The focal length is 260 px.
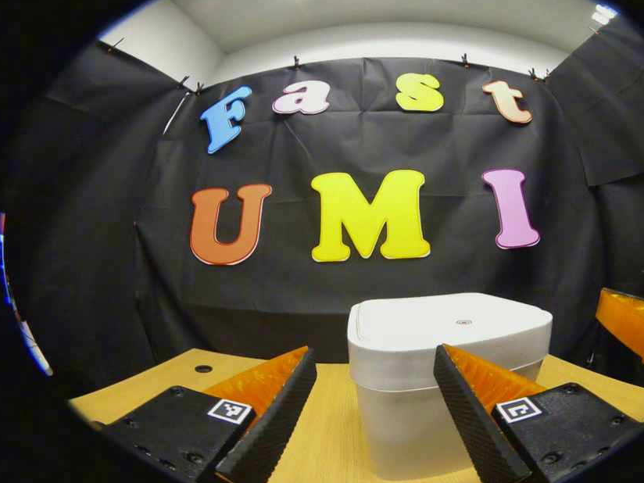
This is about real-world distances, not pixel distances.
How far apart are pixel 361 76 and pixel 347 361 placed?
108.5cm

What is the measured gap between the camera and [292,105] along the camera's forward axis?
0.780m

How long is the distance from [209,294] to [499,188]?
37.48 inches

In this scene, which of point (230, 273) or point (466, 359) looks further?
point (230, 273)

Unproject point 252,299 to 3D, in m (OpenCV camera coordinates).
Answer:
(-0.200, 0.177, 0.659)

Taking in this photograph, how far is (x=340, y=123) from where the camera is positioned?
2.431 feet

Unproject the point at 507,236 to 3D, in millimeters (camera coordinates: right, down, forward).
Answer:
(540, -21, 588)

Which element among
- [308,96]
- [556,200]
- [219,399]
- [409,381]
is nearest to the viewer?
[219,399]

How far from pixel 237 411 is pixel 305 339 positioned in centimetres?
59.5

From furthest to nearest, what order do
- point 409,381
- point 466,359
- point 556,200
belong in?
point 556,200, point 409,381, point 466,359

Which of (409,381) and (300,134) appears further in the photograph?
(300,134)

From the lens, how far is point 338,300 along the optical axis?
0.645 meters

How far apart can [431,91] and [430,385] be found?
981 mm

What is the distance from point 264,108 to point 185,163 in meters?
0.366

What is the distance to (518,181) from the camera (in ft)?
1.929

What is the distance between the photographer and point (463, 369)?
101 mm

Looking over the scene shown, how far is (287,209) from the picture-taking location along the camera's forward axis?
728mm

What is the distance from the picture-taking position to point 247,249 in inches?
27.74

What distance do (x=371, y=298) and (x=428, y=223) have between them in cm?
29.2

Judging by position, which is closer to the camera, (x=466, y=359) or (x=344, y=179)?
(x=466, y=359)

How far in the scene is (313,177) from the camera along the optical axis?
2.411 feet

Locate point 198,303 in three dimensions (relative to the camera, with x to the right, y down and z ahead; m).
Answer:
(-0.391, 0.205, 0.681)

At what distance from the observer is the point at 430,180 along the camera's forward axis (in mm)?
675
